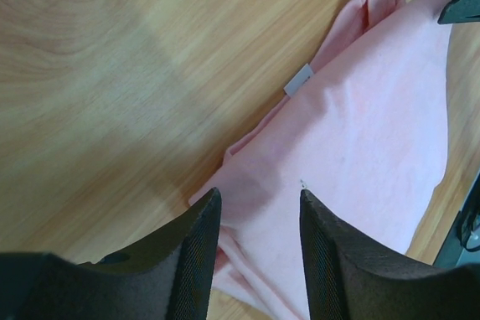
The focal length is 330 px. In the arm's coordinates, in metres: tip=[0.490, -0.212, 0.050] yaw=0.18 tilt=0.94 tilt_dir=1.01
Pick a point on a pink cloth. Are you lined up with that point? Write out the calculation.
Pink cloth: at (359, 137)
Where the gripper would land, going straight down: (243, 195)
Gap right in the image: about 0.097 m
Gap up in the image: about 0.017 m
Image right, in the arm's axes = (cos(yaw), sin(yaw)) = (cos(0.18), sin(0.18)) = (0.984, 0.179)
Image up, in the arm's axes = (-sin(yaw), cos(yaw)) = (-0.179, 0.984)
Move = gap right * image right + gap up * image up = 0.097 * (0.984, 0.179) + 0.017 * (-0.179, 0.984) = (0.092, 0.034) m
Target = tip + move = (0.490, -0.212) + (0.092, 0.034) = (0.582, -0.178) m
Length of the move = sqrt(0.092^2 + 0.034^2) = 0.098 m
Lined up (within 0.02 m)? 0.098 >= 0.02, so no
